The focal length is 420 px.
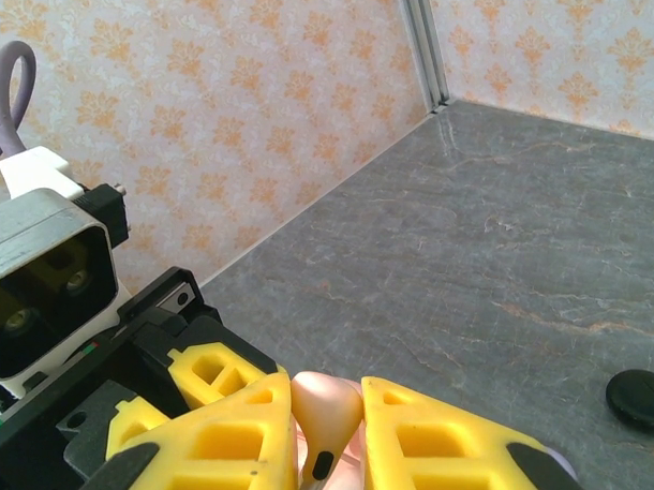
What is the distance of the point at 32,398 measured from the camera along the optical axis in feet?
0.465

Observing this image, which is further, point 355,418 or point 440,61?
point 440,61

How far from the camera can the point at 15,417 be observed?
0.136 metres

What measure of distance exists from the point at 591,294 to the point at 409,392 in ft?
1.366

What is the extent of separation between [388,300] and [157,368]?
0.379 m

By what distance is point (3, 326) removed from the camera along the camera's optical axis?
0.367ft

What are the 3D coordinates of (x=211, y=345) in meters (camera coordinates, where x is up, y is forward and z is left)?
(-0.038, 0.158, 0.043)

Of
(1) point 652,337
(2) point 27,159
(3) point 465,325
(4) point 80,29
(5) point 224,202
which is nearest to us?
(2) point 27,159

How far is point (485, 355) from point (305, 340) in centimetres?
21.1

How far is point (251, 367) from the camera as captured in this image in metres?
0.155

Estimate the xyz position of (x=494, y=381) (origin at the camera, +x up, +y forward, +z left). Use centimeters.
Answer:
(-12.8, 39.2, -15.8)

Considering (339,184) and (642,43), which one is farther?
(339,184)

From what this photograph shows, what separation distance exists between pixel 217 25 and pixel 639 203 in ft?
1.970

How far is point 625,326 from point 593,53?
381 millimetres

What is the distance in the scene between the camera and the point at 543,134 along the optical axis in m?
0.617

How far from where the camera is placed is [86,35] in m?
0.535

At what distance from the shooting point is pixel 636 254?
0.425 m

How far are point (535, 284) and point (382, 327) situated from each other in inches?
6.81

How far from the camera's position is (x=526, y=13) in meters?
0.593

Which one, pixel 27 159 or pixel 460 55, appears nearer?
pixel 27 159

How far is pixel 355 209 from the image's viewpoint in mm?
666

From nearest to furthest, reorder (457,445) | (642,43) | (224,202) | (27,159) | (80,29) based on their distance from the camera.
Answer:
(457,445)
(27,159)
(642,43)
(80,29)
(224,202)

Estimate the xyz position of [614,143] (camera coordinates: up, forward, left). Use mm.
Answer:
(136, 549, -384)
